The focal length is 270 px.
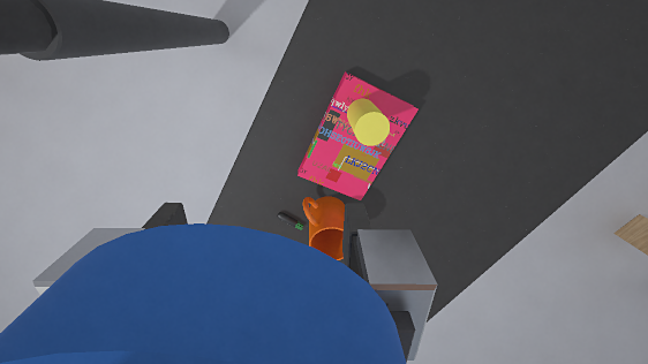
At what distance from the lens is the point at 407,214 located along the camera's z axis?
554 mm

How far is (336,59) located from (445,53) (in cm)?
16.3

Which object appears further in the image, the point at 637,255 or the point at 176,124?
the point at 637,255

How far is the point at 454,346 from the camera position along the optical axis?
7.515ft

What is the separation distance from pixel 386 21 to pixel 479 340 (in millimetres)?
2655

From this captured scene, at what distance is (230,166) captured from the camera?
143.7 cm

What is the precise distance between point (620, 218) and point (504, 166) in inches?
74.91

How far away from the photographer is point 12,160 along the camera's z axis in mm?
1355

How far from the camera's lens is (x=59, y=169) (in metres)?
1.393

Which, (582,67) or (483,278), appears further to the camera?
(483,278)

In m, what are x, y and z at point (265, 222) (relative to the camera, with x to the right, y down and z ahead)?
(-0.119, 0.082, 0.547)

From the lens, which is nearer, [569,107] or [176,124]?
[569,107]

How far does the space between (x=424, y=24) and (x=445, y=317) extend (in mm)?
2247

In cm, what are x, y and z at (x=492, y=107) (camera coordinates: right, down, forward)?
(27.3, -12.1, 46.0)

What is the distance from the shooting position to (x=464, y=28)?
0.403 meters

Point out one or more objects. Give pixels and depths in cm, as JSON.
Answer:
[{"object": "cylinder", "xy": [368, 122], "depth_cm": 35.1}, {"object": "mug", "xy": [325, 219], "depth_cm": 46.1}, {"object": "book", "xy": [340, 145], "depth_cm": 45.2}, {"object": "plug", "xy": [289, 220], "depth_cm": 53.1}]

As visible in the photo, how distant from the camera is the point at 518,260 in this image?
1.863m

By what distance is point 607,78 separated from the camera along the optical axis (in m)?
0.449
